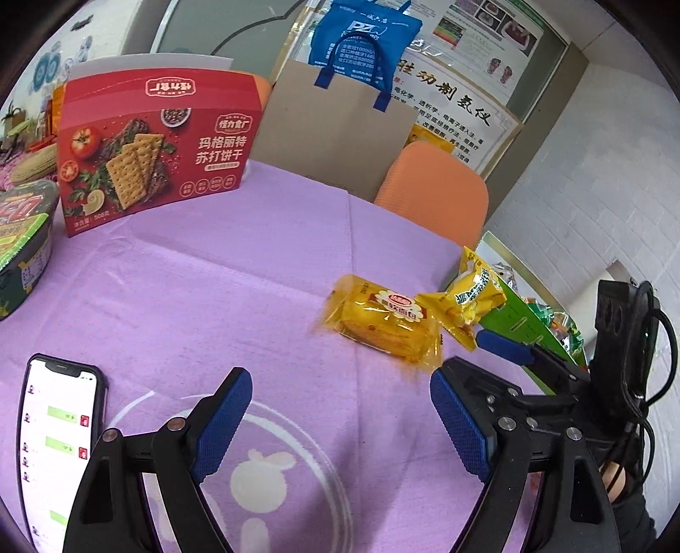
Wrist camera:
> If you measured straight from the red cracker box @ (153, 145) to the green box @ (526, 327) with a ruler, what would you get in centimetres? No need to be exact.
47
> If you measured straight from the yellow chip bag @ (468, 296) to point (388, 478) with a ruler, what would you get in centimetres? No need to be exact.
20
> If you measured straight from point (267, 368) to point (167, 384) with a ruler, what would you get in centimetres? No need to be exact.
7
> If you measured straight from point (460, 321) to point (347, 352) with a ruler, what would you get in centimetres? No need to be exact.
14
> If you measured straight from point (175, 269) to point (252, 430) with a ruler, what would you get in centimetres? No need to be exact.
14
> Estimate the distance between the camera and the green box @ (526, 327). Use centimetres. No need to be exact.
28
